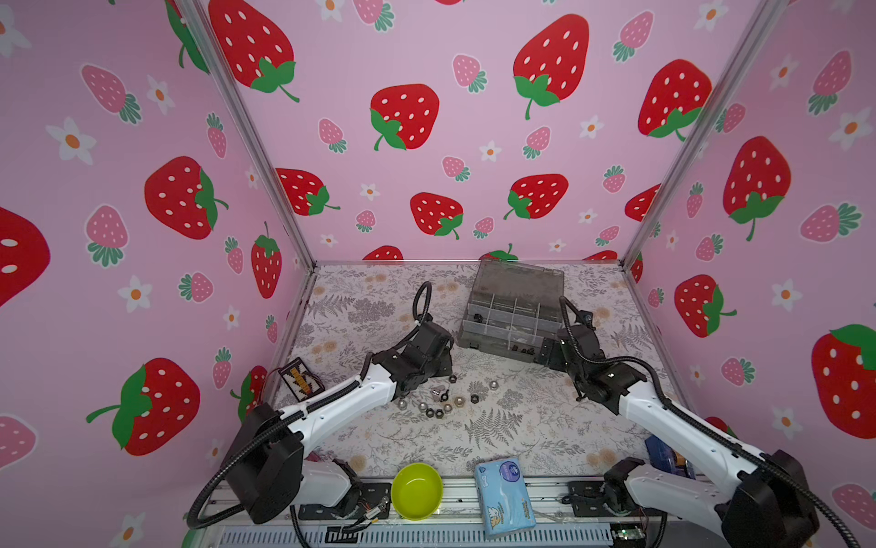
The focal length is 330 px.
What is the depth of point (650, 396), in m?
0.541
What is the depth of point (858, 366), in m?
0.550
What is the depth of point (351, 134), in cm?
91.3
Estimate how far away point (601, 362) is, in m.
0.635
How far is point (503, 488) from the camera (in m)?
0.713
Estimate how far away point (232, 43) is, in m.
0.751
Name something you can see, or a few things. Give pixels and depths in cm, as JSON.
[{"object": "blue tissue pack", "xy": [505, 503], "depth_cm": 69.2}, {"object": "lime green bowl", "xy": [417, 489], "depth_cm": 76.3}, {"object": "grey plastic compartment organizer box", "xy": [517, 299], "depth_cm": 114.9}]
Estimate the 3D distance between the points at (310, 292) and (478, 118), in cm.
78.2
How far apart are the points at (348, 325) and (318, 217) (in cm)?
37.5
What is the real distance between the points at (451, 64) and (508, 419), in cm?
89.2
